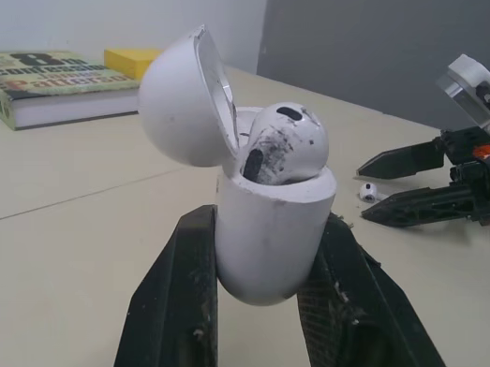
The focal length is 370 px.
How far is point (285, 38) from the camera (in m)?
0.842
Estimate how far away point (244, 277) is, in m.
0.069
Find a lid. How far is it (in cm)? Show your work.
Location: (187, 111)
Edges: (167, 49), (206, 166)
Size in pixels = √((206 - 167)² + (166 - 49)²) = 123 px
Real size ≈ 2.1 cm
Distance from the camera = focal length · real size / size in pixels = 370 · 2.1 / 123 = 6.3 cm
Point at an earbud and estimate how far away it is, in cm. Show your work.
Location: (285, 153)
Edges: (247, 143), (327, 143)
Size in pixels = 327 - 247 = 80 px
Real size ≈ 1.4 cm
Distance from the camera = focal length · real size / size in pixels = 370 · 1.4 / 80 = 6.5 cm
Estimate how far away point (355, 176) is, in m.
0.361
